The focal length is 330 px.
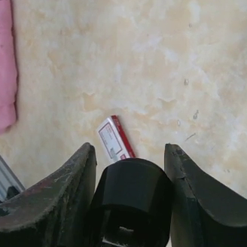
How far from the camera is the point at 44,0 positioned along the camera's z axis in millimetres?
566

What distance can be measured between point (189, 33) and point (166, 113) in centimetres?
9.5

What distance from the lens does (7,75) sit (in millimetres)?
634

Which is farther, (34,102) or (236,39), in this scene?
(34,102)

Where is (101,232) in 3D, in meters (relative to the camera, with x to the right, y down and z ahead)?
(-0.007, 0.036, 0.112)

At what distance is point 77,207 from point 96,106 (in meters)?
0.385

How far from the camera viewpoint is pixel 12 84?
25.23 inches

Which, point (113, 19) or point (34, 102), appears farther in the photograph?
point (34, 102)

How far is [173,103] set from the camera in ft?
1.228

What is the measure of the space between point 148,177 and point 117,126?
316 mm

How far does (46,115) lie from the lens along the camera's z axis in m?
0.582

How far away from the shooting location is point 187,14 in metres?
0.351

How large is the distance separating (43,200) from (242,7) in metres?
0.290

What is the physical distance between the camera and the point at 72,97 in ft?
1.706

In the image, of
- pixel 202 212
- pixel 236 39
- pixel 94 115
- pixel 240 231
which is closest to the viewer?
pixel 240 231

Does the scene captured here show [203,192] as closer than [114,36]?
Yes

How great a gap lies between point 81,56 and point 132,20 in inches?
4.58

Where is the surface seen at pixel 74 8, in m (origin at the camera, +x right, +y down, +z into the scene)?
(-0.077, -0.180, 0.503)

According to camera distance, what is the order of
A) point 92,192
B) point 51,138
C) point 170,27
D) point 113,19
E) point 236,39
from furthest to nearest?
point 51,138 > point 113,19 > point 170,27 > point 236,39 > point 92,192

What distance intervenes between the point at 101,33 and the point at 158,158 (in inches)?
7.68

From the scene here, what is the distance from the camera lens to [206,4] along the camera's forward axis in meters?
0.332

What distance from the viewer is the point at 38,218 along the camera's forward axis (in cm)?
6.8

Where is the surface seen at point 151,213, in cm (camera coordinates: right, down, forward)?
(0.9, 2.9, 10.8)
